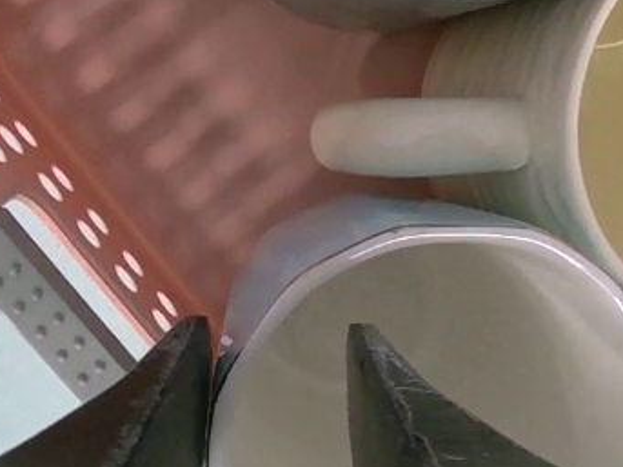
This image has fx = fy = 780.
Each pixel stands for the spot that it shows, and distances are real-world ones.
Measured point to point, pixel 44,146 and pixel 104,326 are 6.9 centimetres apart.
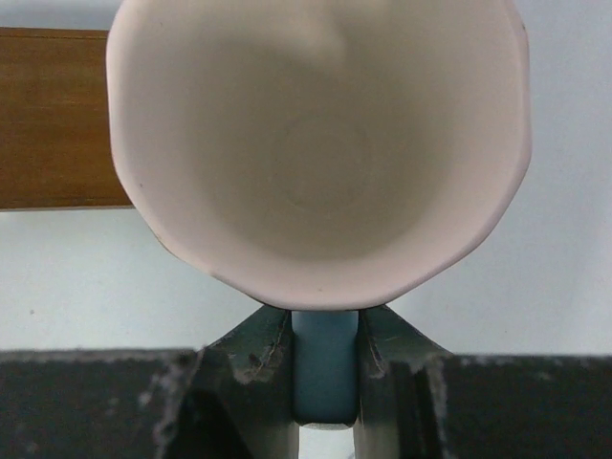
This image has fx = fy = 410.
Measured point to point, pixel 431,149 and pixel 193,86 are 6.2 centimetres apart.
